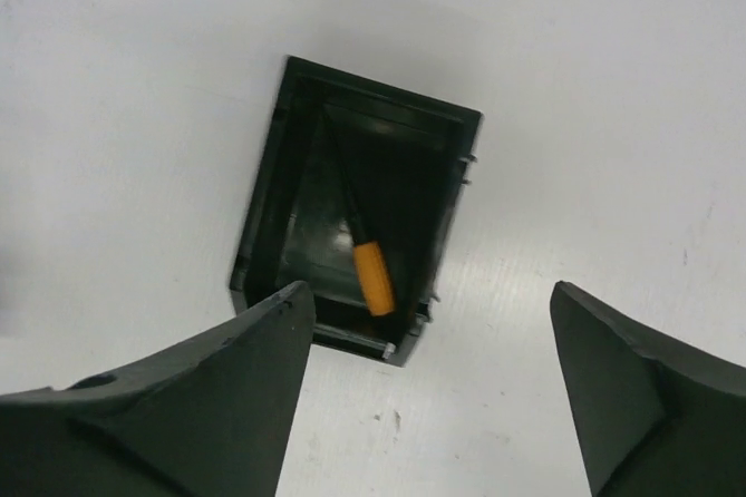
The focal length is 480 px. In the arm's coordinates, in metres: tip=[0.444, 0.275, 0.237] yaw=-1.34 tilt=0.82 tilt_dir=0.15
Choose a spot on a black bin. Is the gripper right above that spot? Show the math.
Black bin: at (406, 134)
Where the gripper would land: (413, 240)
Gap right in the picture ≈ -0.004 m
Gap up in the picture ≈ 0.079 m
Picture right, in the arm's axes = (cos(yaw), sin(yaw)) = (cos(-1.34), sin(-1.34)) = (0.229, -0.973)
Picture up, in the arm's axes = (-sin(yaw), cos(yaw)) = (0.973, 0.229)
Move = gap right × picture right + gap up × picture up = -0.004 × (0.229, -0.973) + 0.079 × (0.973, 0.229) = (0.076, 0.022) m
Target = tip + move = (0.444, 0.275) + (0.076, 0.022) = (0.520, 0.297) m
Length of the move = √(0.076² + 0.022²) = 0.079 m
Lined up (within 0.02 m)? 0.079 ≥ 0.02, so no
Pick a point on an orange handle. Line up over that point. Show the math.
Orange handle: at (369, 260)
Where the gripper would land: (413, 240)
Gap right in the picture ≈ -0.032 m
Gap up in the picture ≈ -0.012 m
Picture right, in the arm's axes = (cos(yaw), sin(yaw)) = (cos(-1.34), sin(-1.34)) = (0.229, -0.973)
Picture up, in the arm's axes = (-sin(yaw), cos(yaw)) = (0.973, 0.229)
Move = gap right × picture right + gap up × picture up = -0.032 × (0.229, -0.973) + (-0.012) × (0.973, 0.229) = (-0.019, 0.028) m
Target = tip + move = (0.444, 0.275) + (-0.019, 0.028) = (0.425, 0.303) m
Length of the move = √((-0.019)² + 0.028²) = 0.034 m
Lined up already (within 0.02 m)? 0.034 ≥ 0.02, so no
